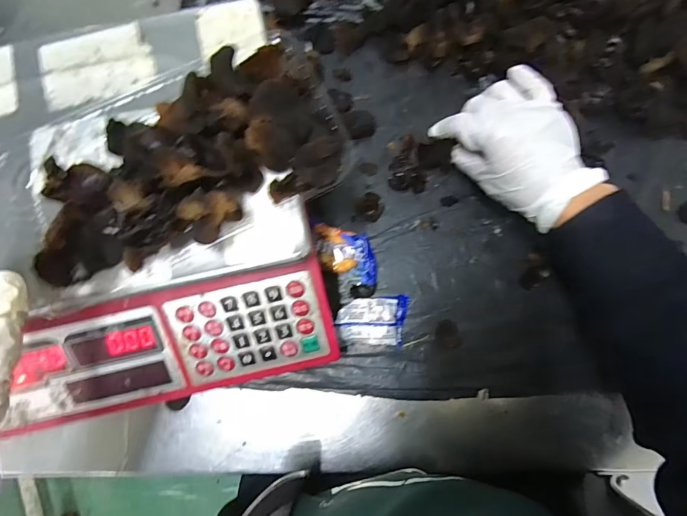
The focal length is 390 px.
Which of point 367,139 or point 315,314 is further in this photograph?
point 367,139

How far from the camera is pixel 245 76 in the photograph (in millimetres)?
282

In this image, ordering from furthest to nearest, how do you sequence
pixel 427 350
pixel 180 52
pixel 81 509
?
1. pixel 81 509
2. pixel 427 350
3. pixel 180 52

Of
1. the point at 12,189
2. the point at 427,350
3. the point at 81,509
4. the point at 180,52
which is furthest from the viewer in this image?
the point at 81,509

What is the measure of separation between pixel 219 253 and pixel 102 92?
15.9cm

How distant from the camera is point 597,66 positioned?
15.57 inches

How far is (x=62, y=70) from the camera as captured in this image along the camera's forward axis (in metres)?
0.31

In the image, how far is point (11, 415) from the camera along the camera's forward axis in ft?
1.07

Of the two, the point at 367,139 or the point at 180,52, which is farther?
the point at 367,139

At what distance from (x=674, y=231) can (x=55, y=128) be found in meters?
0.56

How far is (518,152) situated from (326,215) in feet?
0.60

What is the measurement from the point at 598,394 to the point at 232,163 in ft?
1.23

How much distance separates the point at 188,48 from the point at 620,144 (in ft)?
1.38

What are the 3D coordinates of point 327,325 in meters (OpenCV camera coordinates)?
(-0.013, 0.056, 0.328)

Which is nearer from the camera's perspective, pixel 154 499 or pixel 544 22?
pixel 544 22

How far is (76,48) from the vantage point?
1.018 feet

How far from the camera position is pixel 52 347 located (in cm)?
31.4

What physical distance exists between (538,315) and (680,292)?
0.361 feet

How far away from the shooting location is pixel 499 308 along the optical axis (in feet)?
1.25

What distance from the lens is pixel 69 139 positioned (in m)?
0.30

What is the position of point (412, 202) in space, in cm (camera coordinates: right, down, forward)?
(7.0, -5.6, 39.9)

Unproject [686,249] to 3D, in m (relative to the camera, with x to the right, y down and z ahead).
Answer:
(0.336, -0.009, 0.384)

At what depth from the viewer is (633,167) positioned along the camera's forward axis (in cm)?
40.0
